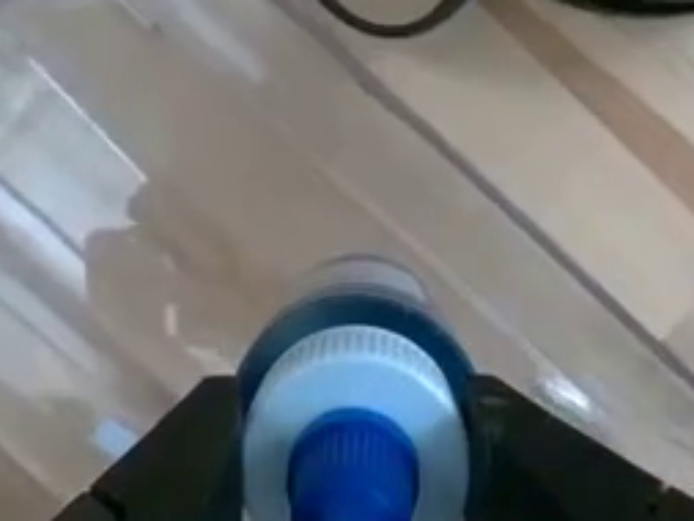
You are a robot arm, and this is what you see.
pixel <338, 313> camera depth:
11 cm.
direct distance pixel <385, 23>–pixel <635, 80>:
7 cm.
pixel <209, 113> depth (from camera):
24 cm.
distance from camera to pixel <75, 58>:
23 cm.
